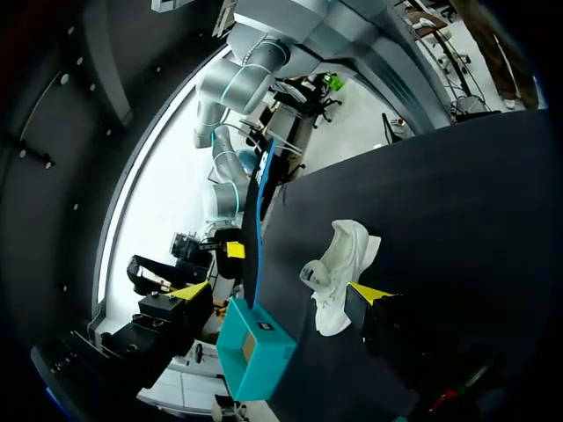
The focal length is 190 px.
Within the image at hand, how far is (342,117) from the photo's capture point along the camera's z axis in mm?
2321

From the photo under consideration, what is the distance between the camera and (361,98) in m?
2.028

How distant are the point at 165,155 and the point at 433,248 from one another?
356.2 cm

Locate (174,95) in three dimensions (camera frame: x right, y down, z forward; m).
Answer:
(-1.862, -2.129, 2.386)

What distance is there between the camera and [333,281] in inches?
14.46

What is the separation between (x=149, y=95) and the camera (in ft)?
7.048

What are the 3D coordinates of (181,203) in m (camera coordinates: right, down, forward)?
(-1.653, -0.204, 2.821)

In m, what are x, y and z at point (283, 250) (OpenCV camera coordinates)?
(0.017, 0.152, 0.809)

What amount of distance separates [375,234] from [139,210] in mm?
3361

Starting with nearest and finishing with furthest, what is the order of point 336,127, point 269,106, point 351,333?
point 351,333 < point 336,127 < point 269,106

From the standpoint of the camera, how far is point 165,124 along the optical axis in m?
2.707

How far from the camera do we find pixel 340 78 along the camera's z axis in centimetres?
285.6

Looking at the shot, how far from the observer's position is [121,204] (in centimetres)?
216.5

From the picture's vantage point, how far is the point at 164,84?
89.18 inches

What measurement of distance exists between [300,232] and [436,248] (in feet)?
1.736

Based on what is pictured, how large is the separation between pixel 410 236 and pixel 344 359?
32.6 centimetres

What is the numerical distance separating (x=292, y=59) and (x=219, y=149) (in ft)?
1.453

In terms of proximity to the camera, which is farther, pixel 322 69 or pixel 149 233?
pixel 149 233

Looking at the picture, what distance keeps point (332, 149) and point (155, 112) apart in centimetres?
295.3

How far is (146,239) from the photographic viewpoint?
2534 millimetres

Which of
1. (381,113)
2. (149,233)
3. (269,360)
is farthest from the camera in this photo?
(149,233)

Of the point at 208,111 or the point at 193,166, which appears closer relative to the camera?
the point at 208,111
